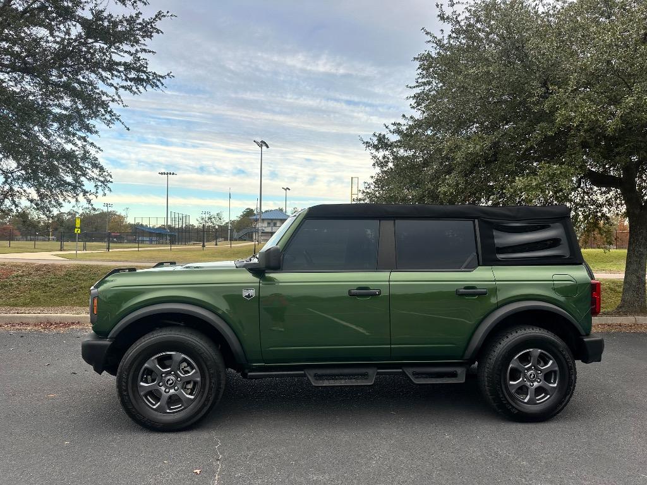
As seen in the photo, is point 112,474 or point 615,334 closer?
point 112,474

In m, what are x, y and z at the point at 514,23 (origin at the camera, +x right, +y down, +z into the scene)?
(3.69, -4.24, 8.74)

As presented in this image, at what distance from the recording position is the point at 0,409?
4031 mm

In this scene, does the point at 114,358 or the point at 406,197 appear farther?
the point at 406,197

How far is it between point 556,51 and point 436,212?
6.29 m

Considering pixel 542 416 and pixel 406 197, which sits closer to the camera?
pixel 542 416

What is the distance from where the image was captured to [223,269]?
12.8 ft

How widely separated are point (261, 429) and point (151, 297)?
139 cm

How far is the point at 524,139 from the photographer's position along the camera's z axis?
360 inches

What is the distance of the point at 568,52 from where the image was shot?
8.33 m

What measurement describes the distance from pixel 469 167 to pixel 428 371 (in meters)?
6.36

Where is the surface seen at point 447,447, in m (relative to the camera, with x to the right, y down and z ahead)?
(0.91, 1.50, 3.32)

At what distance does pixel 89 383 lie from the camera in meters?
4.87

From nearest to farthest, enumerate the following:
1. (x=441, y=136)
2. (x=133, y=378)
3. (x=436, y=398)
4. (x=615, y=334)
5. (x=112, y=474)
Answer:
(x=112, y=474), (x=133, y=378), (x=436, y=398), (x=615, y=334), (x=441, y=136)

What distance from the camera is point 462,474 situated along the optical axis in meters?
2.93

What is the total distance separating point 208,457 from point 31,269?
45.8 feet

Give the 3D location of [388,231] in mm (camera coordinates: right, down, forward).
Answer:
(577, -98, 3994)

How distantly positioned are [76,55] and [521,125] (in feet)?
34.2

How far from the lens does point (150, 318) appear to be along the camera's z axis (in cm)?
379

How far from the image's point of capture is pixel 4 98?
1025cm

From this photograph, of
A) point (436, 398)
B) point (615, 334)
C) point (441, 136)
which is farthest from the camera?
point (441, 136)

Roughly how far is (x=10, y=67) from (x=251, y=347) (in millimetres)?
11037

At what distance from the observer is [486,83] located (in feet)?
29.6
